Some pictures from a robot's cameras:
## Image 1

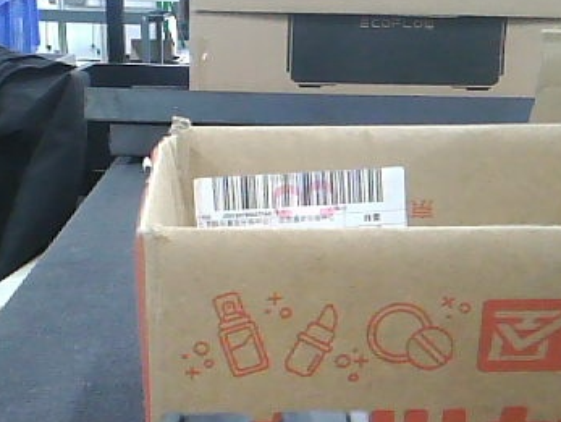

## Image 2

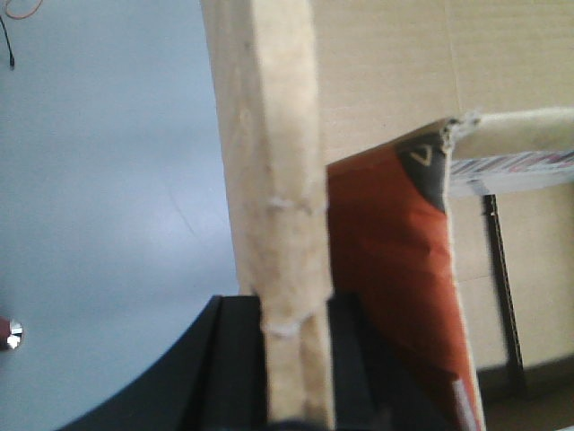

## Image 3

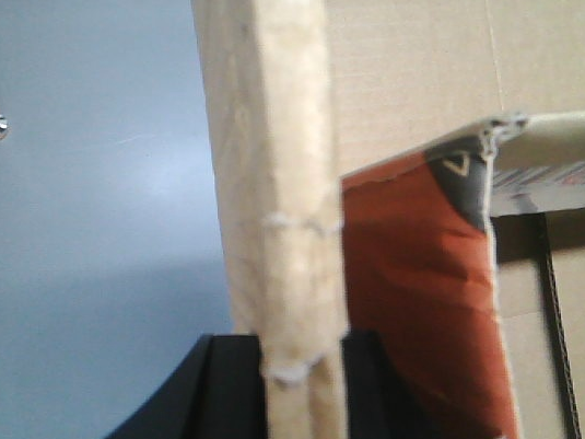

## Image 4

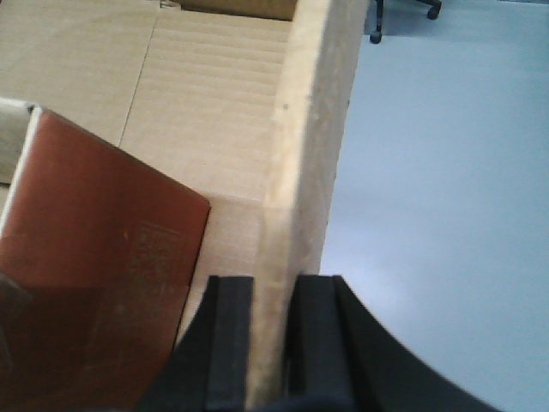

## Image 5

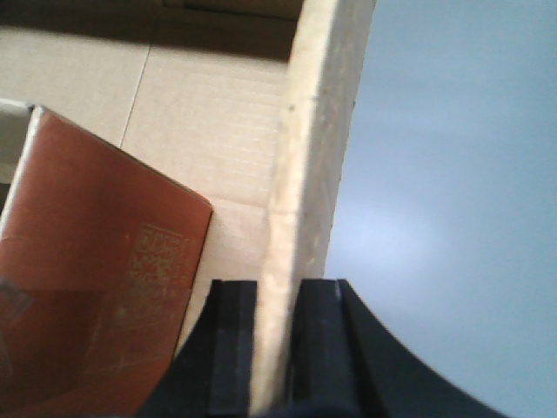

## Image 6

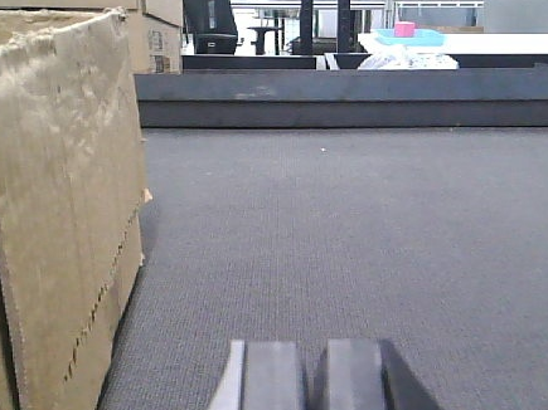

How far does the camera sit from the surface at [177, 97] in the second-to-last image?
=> 30.4 cm
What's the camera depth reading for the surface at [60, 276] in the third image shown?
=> 109.8 cm
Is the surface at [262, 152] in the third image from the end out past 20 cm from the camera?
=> yep
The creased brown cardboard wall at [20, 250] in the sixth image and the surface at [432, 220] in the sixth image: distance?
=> 43.7 cm
